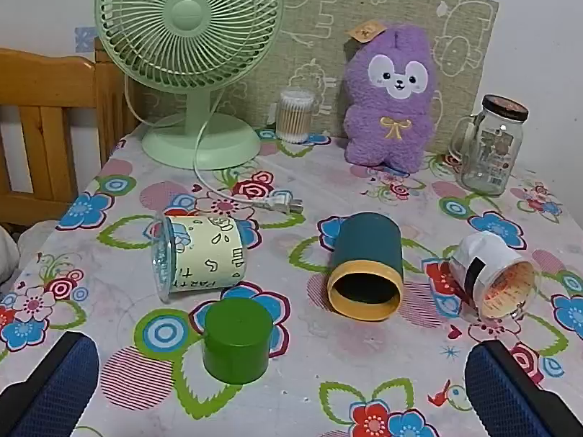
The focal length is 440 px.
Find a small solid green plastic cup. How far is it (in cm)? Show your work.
Location: (236, 329)
Endpoints: (230, 384), (241, 298)
Size in the image = sqrt((241 - 230)^2 + (384 - 298)^2) = 87 px
Real size ≈ 6.6 cm
Depth = focal length * real size / size in the image = 440 * 6.6 / 87 = 33.4 cm
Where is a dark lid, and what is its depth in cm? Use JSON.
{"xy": [504, 108], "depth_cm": 56.3}
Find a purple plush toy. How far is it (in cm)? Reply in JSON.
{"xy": [388, 78], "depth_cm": 61.4}
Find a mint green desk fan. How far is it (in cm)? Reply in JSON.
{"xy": [188, 1], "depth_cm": 43.4}
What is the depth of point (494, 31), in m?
0.639
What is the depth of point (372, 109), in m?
0.629
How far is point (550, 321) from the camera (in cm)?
40.4
